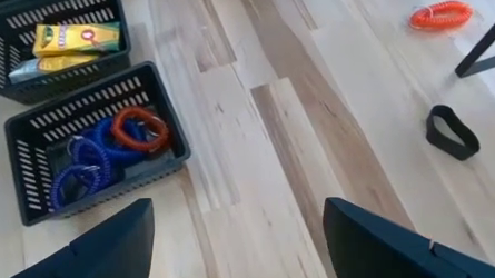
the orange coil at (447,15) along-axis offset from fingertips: 33 centimeters
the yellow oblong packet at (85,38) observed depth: 41 centimeters
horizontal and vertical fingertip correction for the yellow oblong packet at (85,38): left 15 centimeters; up 3 centimeters
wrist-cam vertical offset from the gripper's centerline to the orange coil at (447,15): up 6 centimeters
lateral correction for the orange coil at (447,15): right
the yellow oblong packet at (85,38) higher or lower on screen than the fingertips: higher
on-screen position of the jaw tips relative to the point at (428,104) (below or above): below
